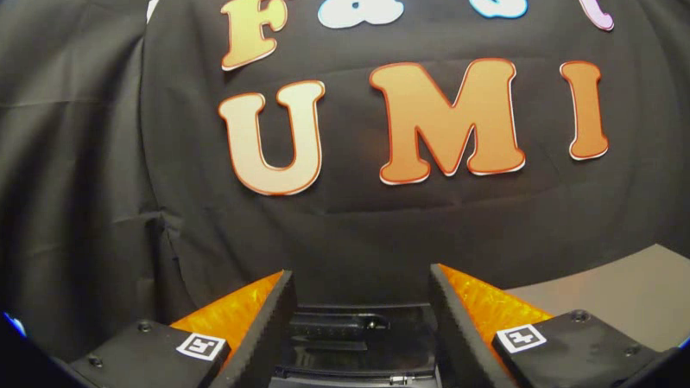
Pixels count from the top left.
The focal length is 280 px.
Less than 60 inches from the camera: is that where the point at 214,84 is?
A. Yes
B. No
A
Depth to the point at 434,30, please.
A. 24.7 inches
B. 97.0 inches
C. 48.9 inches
A
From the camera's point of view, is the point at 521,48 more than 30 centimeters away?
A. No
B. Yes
B
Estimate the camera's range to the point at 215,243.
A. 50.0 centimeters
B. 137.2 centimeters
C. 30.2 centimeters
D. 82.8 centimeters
D
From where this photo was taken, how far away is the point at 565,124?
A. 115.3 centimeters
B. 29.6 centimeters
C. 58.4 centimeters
C
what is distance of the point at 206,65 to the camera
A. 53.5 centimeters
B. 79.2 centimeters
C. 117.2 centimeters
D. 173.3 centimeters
B
